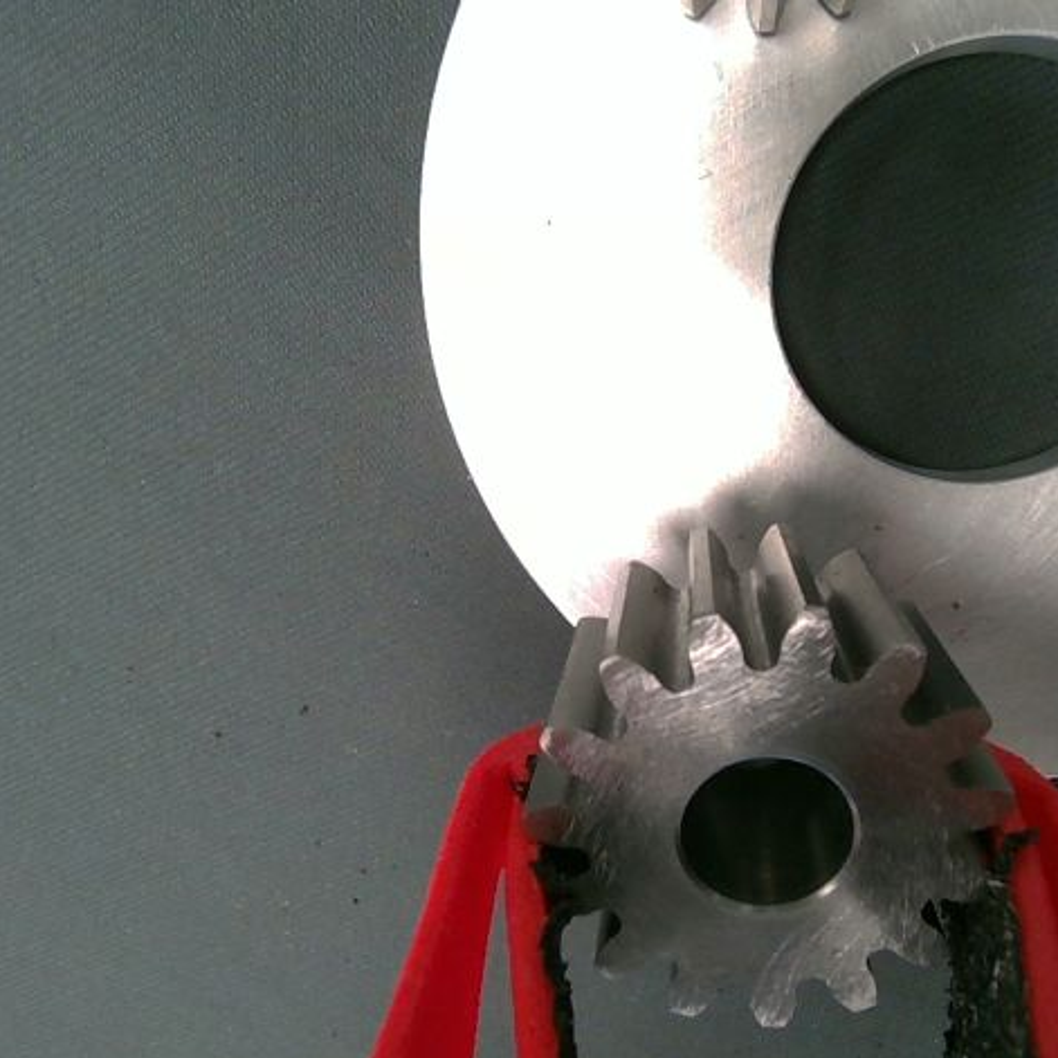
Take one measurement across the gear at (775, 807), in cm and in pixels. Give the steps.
Real size: about 4.8 cm
Edge pixels: (655, 570), (874, 1001)
Apparent size = sqrt((874 - 655)^2 + (1001 - 570)^2) = 483 px
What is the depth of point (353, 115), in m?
0.108
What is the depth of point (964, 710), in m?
0.072
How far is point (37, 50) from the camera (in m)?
0.109
